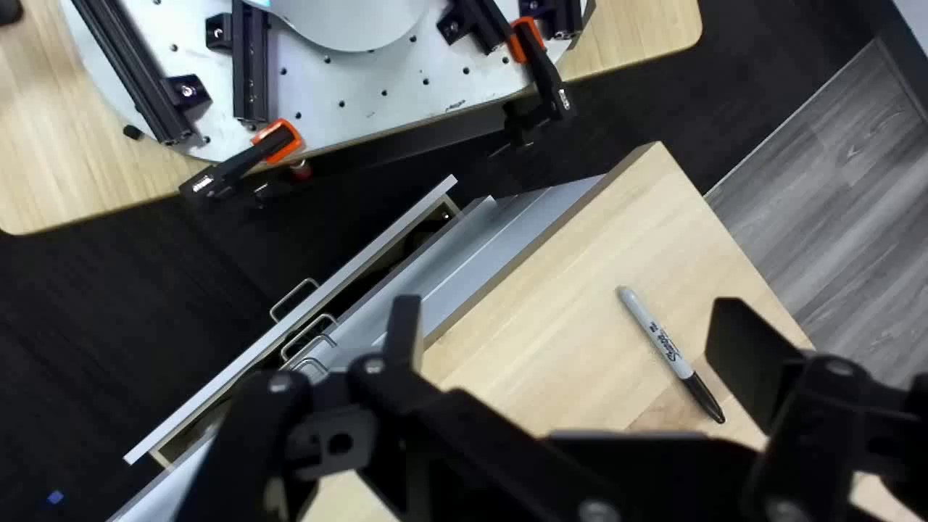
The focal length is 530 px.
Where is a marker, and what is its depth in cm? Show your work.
Pixel: (652, 328)
Opposite edges: (621, 287), (723, 423)
Apparent size = √((723 - 621)² + (423 - 287)²) = 170 px
Physical size ≈ 13.9 cm
Distance from the camera = focal length · physical size / apparent size = 530 · 13.9 / 170 = 43.3 cm
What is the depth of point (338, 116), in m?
0.410
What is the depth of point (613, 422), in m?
0.411
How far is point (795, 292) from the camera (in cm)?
144.1
